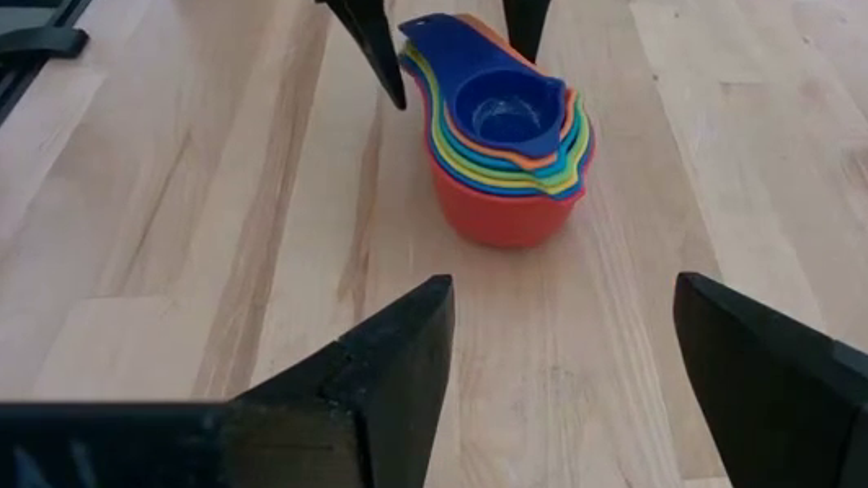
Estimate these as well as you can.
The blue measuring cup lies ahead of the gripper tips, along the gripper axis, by 17.5 cm.
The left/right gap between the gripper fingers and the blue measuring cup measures 1.6 cm left.
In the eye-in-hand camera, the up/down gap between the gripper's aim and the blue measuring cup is 1.2 cm up.
